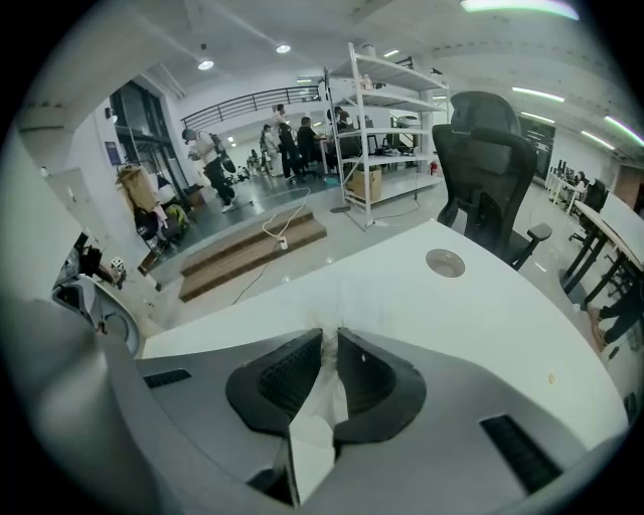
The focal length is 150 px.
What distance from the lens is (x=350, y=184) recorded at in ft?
6.77

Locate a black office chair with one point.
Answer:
(490, 166)

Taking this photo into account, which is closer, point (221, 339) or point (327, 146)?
point (221, 339)

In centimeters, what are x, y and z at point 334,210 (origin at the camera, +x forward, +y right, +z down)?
(219.9, 8.2, -68.7)

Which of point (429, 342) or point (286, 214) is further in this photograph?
point (286, 214)

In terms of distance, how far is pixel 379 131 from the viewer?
1.39 meters

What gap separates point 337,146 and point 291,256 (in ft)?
5.28

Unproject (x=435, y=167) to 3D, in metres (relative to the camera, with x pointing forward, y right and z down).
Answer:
(2.523, 2.208, -1.869)

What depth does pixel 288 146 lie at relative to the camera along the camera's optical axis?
2.60 metres

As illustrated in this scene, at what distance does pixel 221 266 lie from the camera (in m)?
1.53

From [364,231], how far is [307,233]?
0.65 meters

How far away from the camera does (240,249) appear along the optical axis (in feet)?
5.51

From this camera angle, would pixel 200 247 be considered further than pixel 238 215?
No

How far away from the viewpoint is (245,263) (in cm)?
149.9

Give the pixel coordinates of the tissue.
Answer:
[320, 401]

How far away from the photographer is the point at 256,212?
81.03 inches

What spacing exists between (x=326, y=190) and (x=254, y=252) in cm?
137.6

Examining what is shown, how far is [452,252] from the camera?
0.20m

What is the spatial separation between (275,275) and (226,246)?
2.640ft
